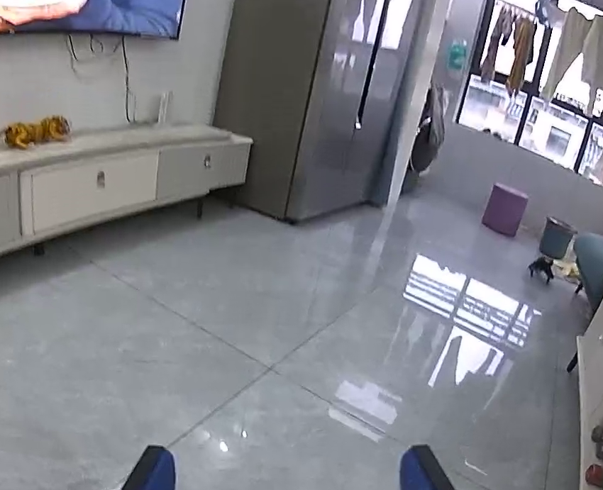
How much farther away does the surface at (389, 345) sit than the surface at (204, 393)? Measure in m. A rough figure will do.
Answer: 0.4
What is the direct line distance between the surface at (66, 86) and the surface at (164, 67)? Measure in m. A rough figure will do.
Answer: 0.5
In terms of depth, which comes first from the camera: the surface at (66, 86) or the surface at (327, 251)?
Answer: surface at (66, 86)
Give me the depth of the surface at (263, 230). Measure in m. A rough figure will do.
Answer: 2.1
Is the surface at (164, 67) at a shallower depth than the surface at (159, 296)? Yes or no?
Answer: No.
